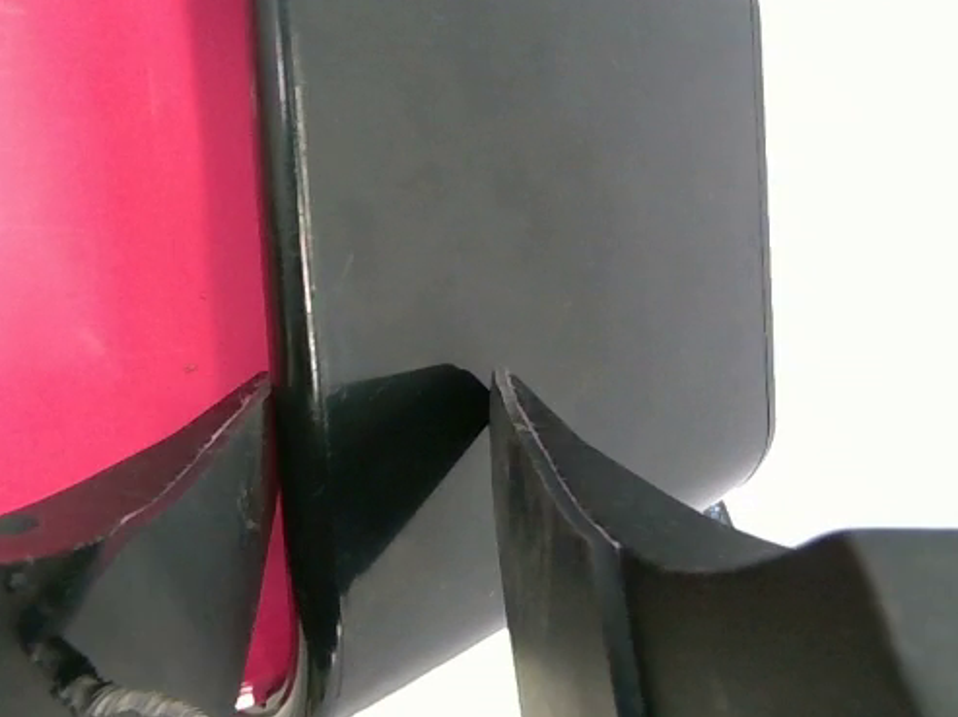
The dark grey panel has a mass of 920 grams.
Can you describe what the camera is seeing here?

Two dark gripper fingers reach up from the bottom of the view, close to a smooth dark grey panel with a rounded corner. A bright pinkish-red surface fills the left side, with a glossy black edge running between it and the grey panel. The area on the right is bright white.

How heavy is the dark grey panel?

920 grams

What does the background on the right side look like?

Plain, bright white

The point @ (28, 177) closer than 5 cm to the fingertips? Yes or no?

No.

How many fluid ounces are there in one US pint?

There are 16 US fluid ounces in one US pint.

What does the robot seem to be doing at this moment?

It seems to be holding its open gripper around the edge of a dark panel, perhaps to grasp it.

